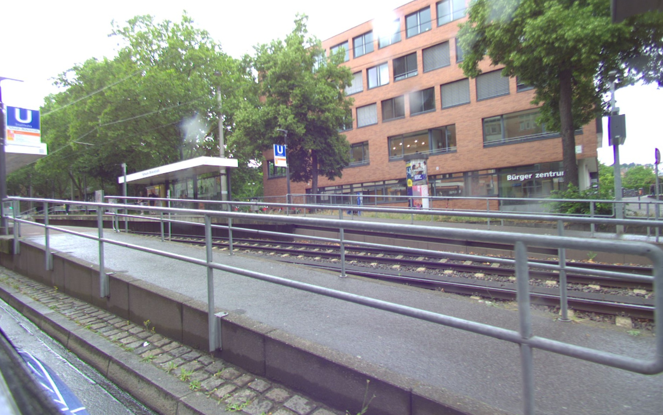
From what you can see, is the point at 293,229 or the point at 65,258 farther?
the point at 293,229

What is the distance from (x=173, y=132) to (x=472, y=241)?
33.3 metres

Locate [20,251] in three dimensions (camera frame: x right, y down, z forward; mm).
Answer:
(-6495, 903, 7179)

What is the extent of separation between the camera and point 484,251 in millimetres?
10088

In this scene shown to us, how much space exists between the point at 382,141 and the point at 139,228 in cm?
2062

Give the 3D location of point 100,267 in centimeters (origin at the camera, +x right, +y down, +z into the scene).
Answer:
(-323, 82, 483)

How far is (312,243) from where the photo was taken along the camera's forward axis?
14.1 m

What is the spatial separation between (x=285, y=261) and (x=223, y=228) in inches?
365

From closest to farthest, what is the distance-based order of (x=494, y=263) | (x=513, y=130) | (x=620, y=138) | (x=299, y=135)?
(x=494, y=263)
(x=620, y=138)
(x=299, y=135)
(x=513, y=130)

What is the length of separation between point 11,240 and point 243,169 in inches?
1055

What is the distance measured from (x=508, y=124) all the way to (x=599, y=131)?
639 cm

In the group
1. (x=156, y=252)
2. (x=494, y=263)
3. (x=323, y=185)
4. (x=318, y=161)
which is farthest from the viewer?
(x=323, y=185)

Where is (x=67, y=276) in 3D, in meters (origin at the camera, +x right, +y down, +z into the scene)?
(-4.11, 1.05, 5.37)

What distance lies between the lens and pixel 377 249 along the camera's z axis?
11830 mm

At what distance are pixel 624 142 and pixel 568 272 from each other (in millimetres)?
4390

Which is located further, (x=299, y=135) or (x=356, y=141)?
(x=356, y=141)

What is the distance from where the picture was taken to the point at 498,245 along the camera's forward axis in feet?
32.8

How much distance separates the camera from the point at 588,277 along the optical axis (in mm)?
6582

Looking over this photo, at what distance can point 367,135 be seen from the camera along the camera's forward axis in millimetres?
32202

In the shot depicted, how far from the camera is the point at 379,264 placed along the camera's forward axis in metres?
9.08

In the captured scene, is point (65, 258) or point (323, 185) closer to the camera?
point (65, 258)

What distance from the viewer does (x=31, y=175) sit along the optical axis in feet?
209

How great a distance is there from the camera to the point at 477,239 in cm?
1019
